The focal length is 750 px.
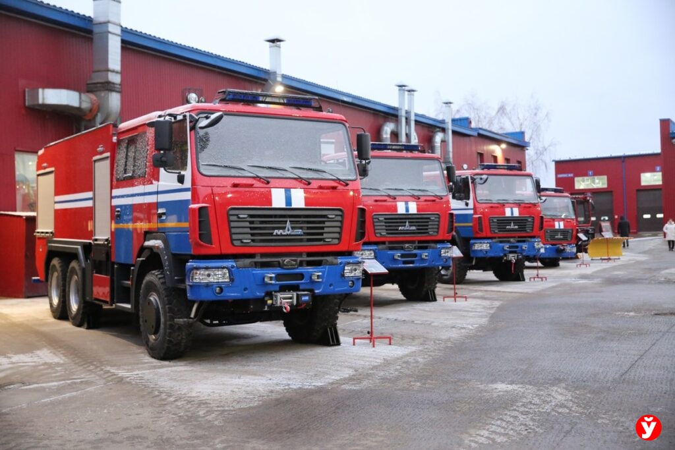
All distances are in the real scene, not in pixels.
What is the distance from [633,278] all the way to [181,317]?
1435 centimetres

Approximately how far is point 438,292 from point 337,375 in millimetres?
9206

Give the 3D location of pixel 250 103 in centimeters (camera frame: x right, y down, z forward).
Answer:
(-103, -144, 890)

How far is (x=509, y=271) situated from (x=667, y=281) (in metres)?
3.74

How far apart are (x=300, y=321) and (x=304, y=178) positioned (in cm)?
212

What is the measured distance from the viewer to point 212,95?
72.8ft

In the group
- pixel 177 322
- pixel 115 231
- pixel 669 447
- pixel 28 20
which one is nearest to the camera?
pixel 669 447

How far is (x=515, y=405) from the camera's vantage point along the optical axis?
20.5 ft

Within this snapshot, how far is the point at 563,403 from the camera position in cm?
629

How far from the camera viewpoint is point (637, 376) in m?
7.29

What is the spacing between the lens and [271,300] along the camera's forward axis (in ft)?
27.6

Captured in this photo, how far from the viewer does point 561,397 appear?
6.51 meters

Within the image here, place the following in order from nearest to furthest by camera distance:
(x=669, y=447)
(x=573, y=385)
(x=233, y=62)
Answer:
1. (x=669, y=447)
2. (x=573, y=385)
3. (x=233, y=62)

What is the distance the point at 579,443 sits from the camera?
203 inches

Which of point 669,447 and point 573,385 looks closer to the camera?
point 669,447

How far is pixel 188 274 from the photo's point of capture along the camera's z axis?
8094 millimetres

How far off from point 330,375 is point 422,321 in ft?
13.9

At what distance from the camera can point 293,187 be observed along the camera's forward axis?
28.1 ft

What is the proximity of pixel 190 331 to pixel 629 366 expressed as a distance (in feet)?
15.7

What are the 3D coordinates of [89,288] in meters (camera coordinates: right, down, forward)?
(-3.58, 0.91, 10.86)

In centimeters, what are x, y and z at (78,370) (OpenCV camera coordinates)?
(-283, 159, 821)

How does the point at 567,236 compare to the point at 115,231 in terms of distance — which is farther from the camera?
the point at 567,236

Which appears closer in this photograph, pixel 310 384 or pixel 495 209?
pixel 310 384
